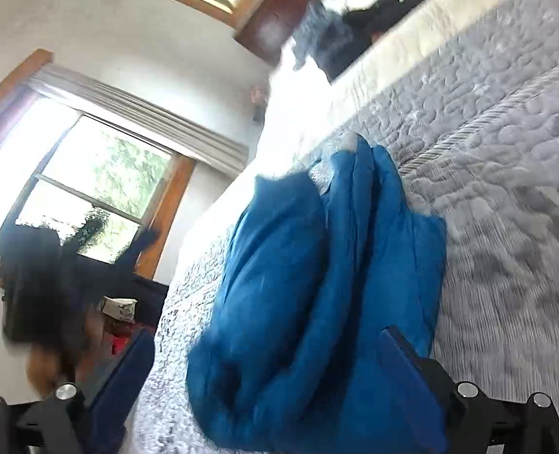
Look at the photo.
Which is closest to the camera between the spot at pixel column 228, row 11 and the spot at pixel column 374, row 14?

The spot at pixel column 374, row 14

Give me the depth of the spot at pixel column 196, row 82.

2.60 m

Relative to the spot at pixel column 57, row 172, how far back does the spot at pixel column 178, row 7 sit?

0.47 m

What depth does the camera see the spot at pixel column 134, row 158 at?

2.18 m

